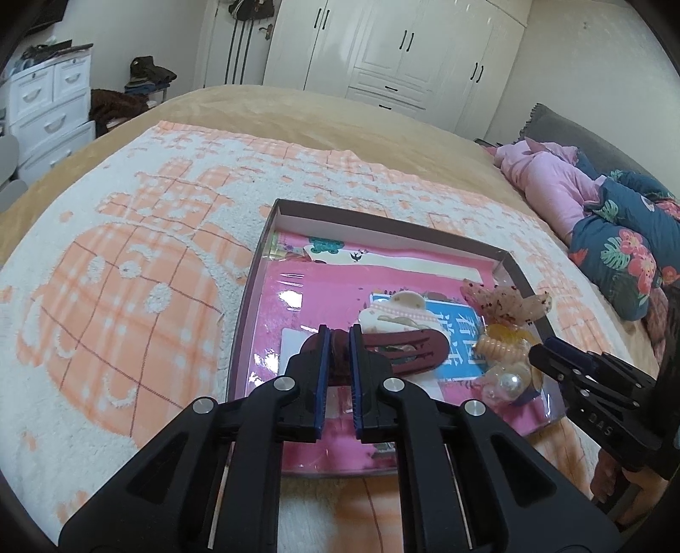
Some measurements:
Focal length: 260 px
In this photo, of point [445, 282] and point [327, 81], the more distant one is point [327, 81].
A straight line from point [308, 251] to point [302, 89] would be 242.5 centimeters long.
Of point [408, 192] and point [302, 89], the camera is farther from point [302, 89].
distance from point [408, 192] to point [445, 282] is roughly 19.5 centimeters
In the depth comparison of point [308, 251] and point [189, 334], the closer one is point [189, 334].
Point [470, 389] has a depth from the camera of 18.7 centimeters.
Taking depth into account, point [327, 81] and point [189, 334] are 253.9 centimeters apart.
